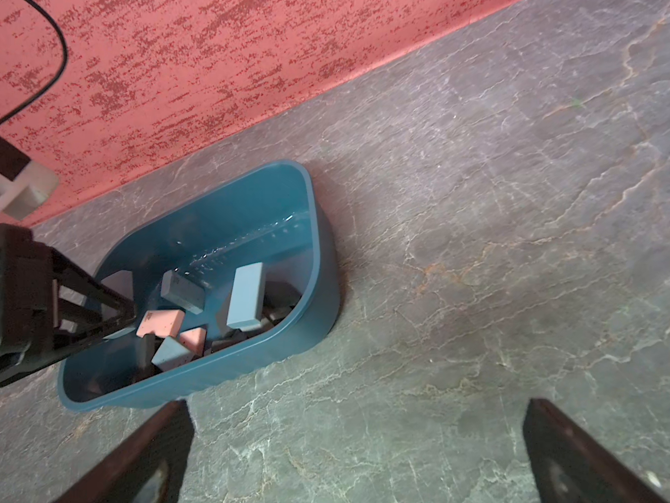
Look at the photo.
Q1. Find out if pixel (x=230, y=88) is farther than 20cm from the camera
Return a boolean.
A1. True

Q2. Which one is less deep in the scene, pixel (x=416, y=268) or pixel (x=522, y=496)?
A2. pixel (x=522, y=496)

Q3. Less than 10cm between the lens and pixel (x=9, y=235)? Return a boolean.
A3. False

